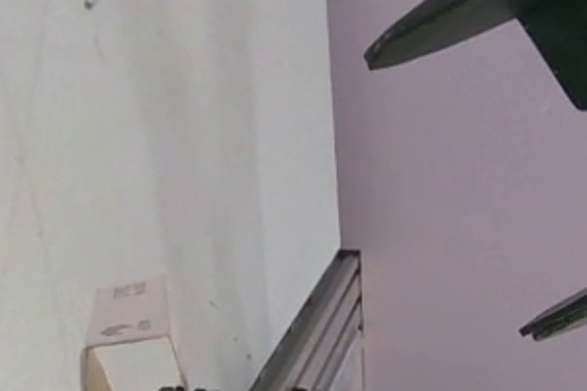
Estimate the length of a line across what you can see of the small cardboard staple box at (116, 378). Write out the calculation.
Physical size ≈ 1.8 cm
Edge pixels: (80, 386), (178, 366)
Apparent size = √((178 - 80)² + (386 - 366)²) = 100 px
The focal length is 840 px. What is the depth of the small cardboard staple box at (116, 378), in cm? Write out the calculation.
Depth = focal length × physical size / apparent size = 840 × 1.8 / 100 = 15.1 cm
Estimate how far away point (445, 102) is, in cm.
70.4
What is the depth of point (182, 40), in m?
0.41
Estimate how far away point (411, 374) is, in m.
0.83
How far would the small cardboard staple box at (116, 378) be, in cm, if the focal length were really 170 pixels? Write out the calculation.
Depth = focal length × physical size / apparent size = 170 × 1.8 / 100 = 3.1 cm
